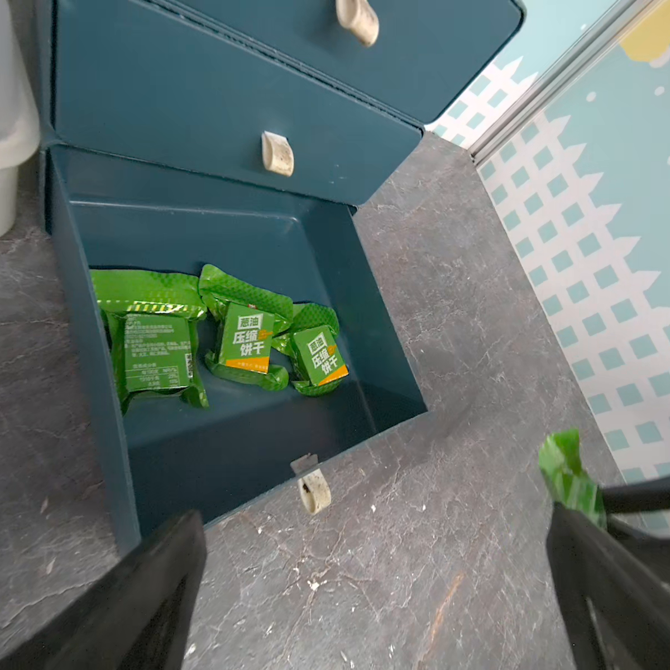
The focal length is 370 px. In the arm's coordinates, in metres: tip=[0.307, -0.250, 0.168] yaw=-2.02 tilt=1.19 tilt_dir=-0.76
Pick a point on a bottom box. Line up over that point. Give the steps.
Bottom box: pixel (235, 244)
Where the gripper would land: (190, 574)
Gap right in the image ≈ -0.023 m, after correcting for the viewing angle (in raw pixels, the point is right of the landing spot)
Gap up in the image ≈ 0.207 m
Image right, in the arm's axes = (cos(yaw), sin(yaw)) = (cos(-2.02), sin(-2.02)) = (-0.434, -0.901)
Image up, in the arm's axes = (-sin(yaw), cos(yaw)) = (0.901, -0.434)
Move = gap right * image right + gap up * image up = -0.023 * (-0.434, -0.901) + 0.207 * (0.901, -0.434) = (0.196, -0.069) m
New position = tip + move = (0.307, -0.250) + (0.196, -0.069) = (0.503, -0.319) m
Length of the move = sqrt(0.196^2 + (-0.069)^2) = 0.208 m
Already lined up (within 0.02 m)? 0.208 >= 0.02, so no
